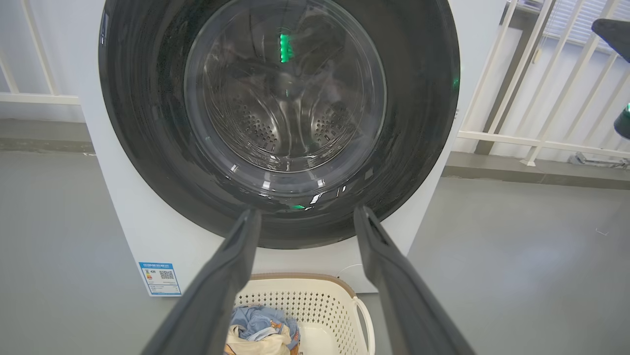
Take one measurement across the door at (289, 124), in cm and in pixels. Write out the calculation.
Physical span ≈ 44.2 cm
Endpoints: (112, 124), (451, 124)
Span in pixels = 451 - 112 = 339 px
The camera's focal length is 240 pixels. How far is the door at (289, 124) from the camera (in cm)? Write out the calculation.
Distance from the camera = focal length * physical span / span in pixels = 240 * 44.2 / 339 = 31.3 cm
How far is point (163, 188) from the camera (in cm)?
34.9
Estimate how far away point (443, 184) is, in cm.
112.7
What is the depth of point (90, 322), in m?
0.46
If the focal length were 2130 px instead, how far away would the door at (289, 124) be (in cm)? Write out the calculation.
Distance from the camera = focal length * physical span / span in pixels = 2130 * 44.2 / 339 = 277.7 cm
